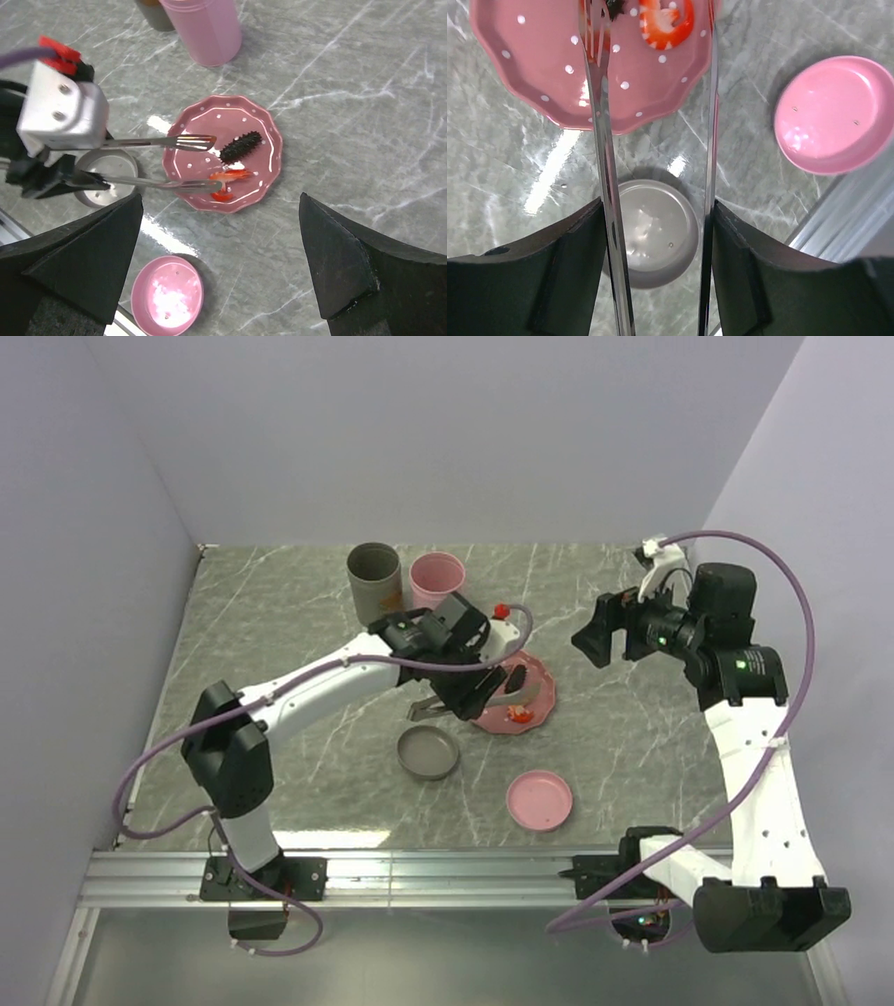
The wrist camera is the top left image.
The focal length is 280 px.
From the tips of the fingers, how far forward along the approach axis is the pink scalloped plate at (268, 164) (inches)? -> 7.8 in
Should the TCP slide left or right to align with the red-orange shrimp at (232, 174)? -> right
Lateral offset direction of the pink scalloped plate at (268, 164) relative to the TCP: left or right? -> right
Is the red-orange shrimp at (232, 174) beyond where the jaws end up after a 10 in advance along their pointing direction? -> no
